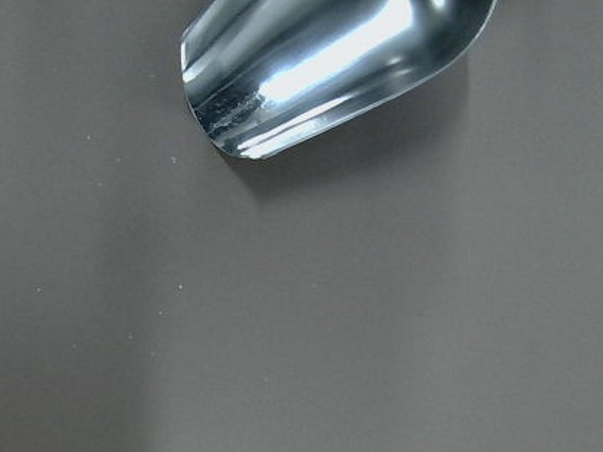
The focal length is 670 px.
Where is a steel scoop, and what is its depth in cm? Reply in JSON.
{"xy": [319, 34], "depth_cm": 30.4}
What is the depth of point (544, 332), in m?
0.322
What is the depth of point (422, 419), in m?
0.324
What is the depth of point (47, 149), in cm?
33.5
